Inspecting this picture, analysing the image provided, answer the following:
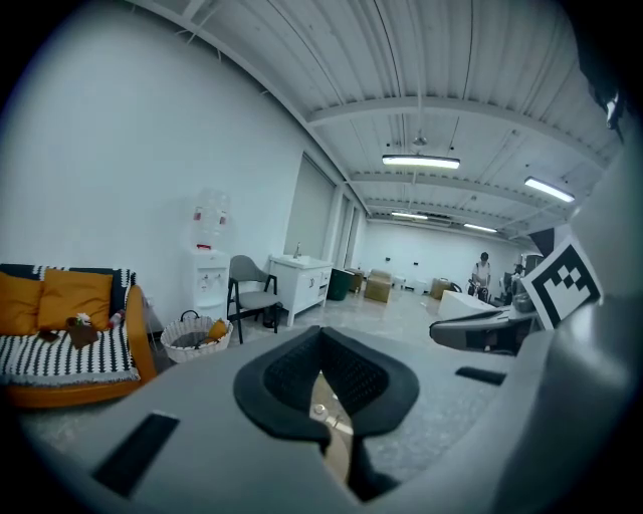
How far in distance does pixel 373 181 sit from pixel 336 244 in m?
1.959

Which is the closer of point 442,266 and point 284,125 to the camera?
point 284,125

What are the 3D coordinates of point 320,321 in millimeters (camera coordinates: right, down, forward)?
(-4, 965, 2030)

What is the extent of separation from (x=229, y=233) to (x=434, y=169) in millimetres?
3574

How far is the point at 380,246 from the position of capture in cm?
522.6

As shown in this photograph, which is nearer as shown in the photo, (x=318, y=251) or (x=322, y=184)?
(x=322, y=184)

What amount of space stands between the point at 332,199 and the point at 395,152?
5.733ft

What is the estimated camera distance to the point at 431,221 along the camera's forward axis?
4420mm

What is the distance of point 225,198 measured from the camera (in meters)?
1.025

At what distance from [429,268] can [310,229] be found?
4.355 meters

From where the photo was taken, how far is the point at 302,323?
1885mm

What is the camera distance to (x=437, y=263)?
444.2 centimetres

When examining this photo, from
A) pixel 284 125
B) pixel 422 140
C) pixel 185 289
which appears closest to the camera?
pixel 185 289

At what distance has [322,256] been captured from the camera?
360.8 cm

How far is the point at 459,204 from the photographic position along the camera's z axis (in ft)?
10.698

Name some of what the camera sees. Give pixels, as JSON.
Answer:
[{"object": "sofa", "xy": [105, 358]}, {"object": "person", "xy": [482, 268]}, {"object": "container", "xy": [338, 446]}]

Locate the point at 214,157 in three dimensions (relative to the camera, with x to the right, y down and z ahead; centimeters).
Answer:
(-93.5, -84.9, 103.0)

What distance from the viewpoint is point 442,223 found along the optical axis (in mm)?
4265
